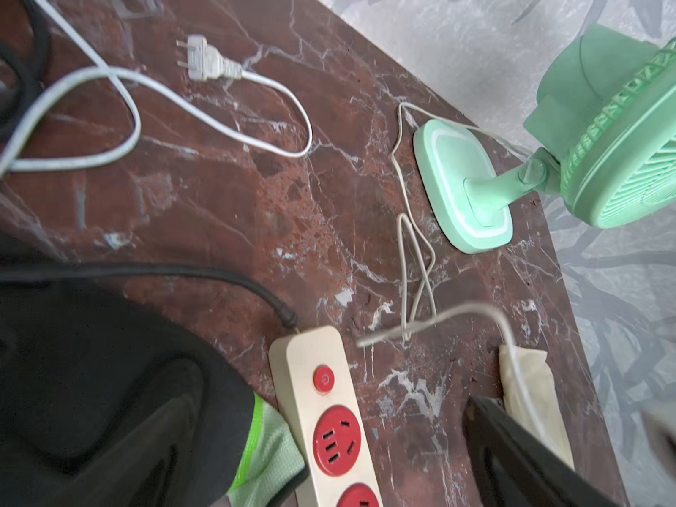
In which lateral direction, left or right, does the white plug @ 207,64 sit relative to the gripper? Tell me briefly.
=> Hmm, left.
What's the forward offset of the power strip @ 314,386 from the fingertips along the tool axis in centimetres? Tell me briefly.
=> Something like 6.6 cm.
What left/right and up/down correction puts the green fan dead ahead of the jaws in centimetres? Tell me briefly.
=> Approximately 23.4 cm right and 7.5 cm up.
Is the pointing axis of your fingers within 2.9 cm of the power strip? Return a boolean.
=> False
find the forward offset of the green fan from the fingertips along the approach axis
I need it in centimetres. Tell me briefly.
=> About 17.6 cm along the axis.
in the cam frame, jaws up or down toward the white plug @ 207,64
Tell me briefly.
=> Move the hand up.
